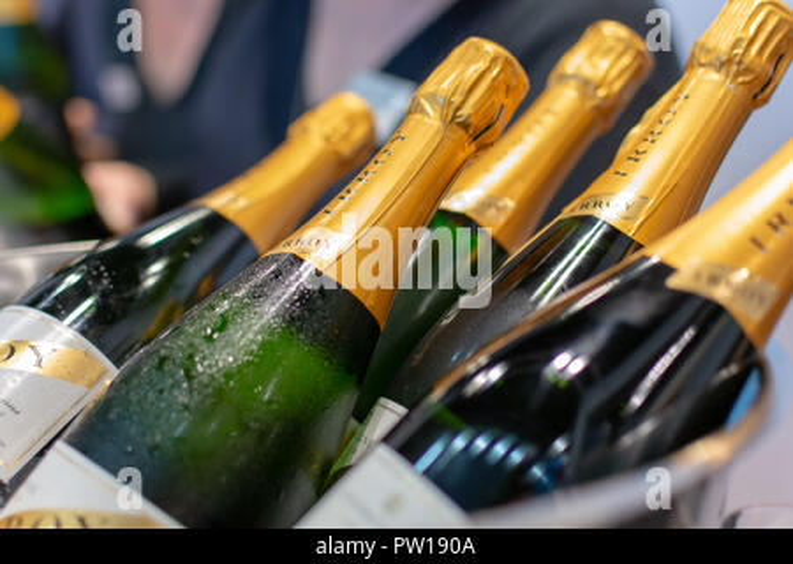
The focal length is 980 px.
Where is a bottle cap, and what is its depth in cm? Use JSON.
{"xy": [474, 90], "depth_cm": 33.9}
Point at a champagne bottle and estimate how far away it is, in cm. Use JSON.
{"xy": [511, 187], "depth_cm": 37.7}
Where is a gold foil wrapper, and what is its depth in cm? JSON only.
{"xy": [411, 173], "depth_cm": 33.3}
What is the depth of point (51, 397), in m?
0.317
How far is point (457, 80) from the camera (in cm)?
33.8
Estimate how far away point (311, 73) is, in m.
0.556
